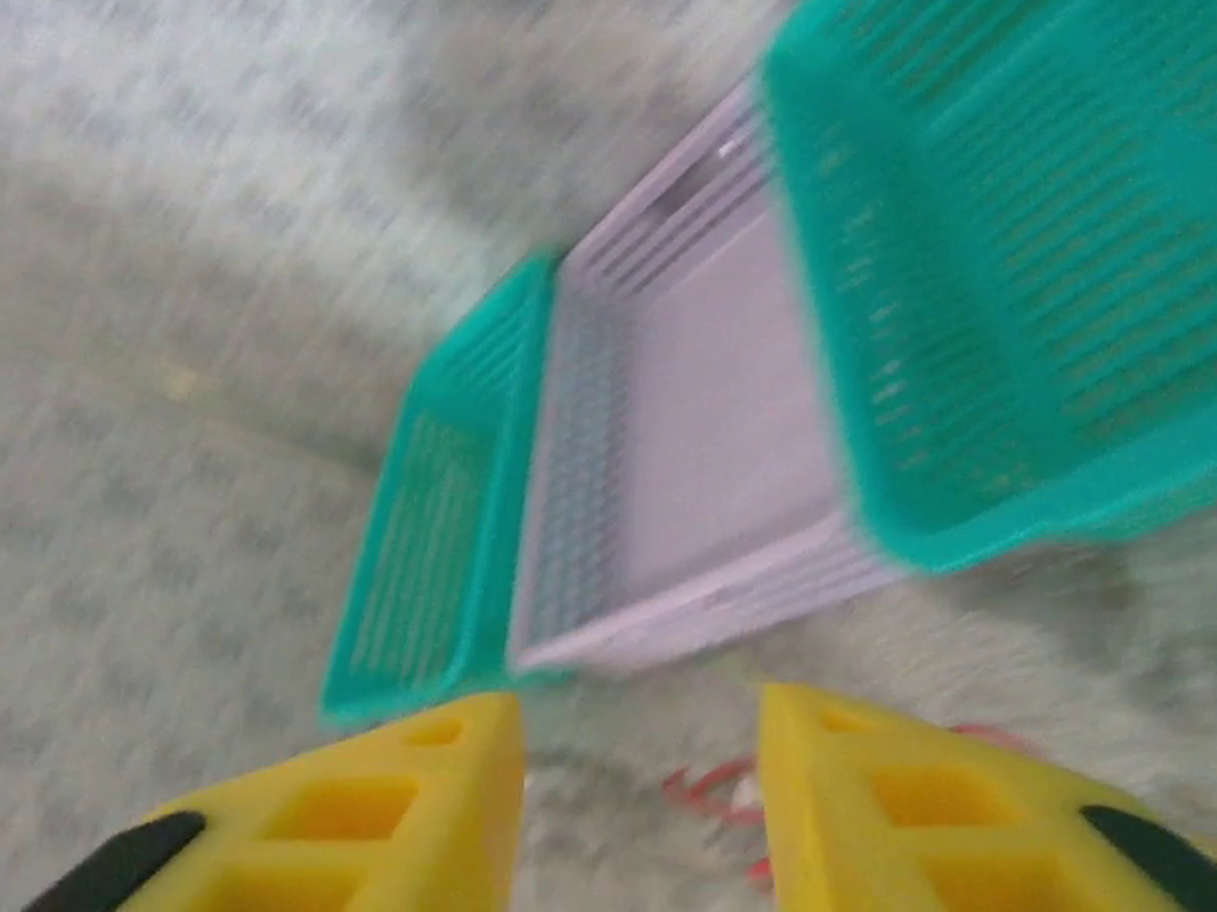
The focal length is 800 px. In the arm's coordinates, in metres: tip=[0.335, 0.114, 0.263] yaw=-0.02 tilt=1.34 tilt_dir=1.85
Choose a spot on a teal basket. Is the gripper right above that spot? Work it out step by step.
Teal basket: pixel (1029, 128)
Going straight down, the gripper lands: right of the image
Gap right in the image ≈ 0.048 m, after correcting for the viewing angle (in raw pixels, the point is left of the landing spot)
Gap up in the image ≈ 0.347 m
Image right, in the arm's axes = (cos(yaw), sin(yaw)) = (cos(-0.02), sin(-0.02)) = (1.000, -0.020)
Image up, in the arm's axes = (-sin(yaw), cos(yaw)) = (0.020, 1.000)
Move = gap right × image right + gap up × image up = 0.048 × (1.000, -0.020) + 0.347 × (0.020, 1.000) = (0.055, 0.346) m
New position = tip + move = (0.335, 0.114) + (0.055, 0.346) = (0.390, 0.460) m
Length of the move = √(0.055² + 0.346²) = 0.350 m
Lined up (within 0.02 m)? 0.350 ≥ 0.02, so no
